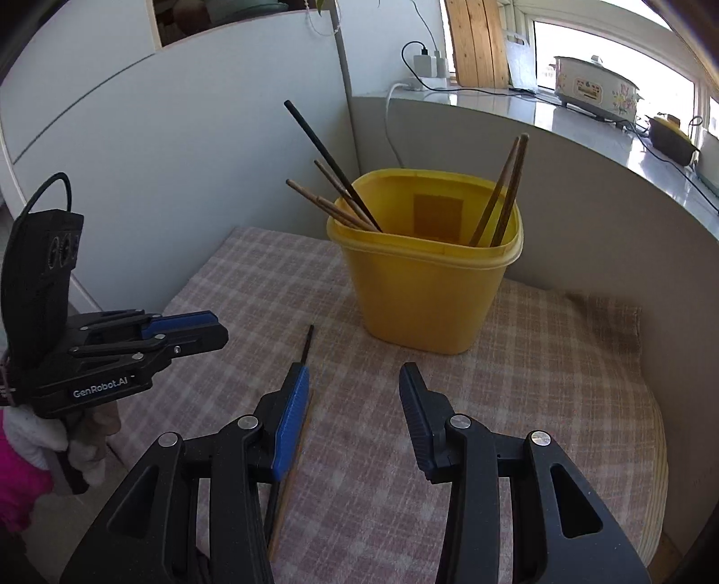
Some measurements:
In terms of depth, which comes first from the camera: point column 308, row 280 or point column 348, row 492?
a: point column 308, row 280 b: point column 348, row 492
b: point column 348, row 492
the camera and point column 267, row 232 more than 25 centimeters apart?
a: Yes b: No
a: Yes
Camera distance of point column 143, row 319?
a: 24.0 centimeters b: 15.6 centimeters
b: 15.6 centimeters
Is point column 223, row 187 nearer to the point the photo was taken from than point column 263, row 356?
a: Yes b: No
b: No
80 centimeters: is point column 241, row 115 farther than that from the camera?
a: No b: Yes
a: No
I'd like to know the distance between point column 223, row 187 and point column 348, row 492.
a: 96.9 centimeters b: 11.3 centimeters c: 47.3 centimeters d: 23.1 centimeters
c: 47.3 centimeters
